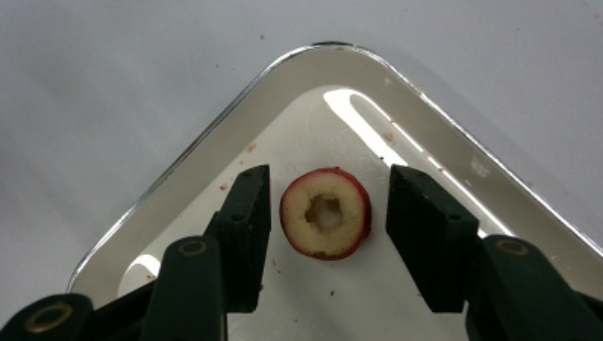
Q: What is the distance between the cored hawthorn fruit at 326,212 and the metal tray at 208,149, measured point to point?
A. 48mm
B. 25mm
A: A.
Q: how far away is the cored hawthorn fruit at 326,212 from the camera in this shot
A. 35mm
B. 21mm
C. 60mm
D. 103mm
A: D.
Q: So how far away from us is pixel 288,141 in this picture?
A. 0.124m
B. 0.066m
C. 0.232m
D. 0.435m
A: A.
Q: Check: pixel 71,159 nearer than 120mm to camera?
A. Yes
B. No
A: B.
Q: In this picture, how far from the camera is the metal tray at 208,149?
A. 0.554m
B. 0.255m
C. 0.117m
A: C.
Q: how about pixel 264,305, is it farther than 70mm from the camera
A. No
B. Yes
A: B.
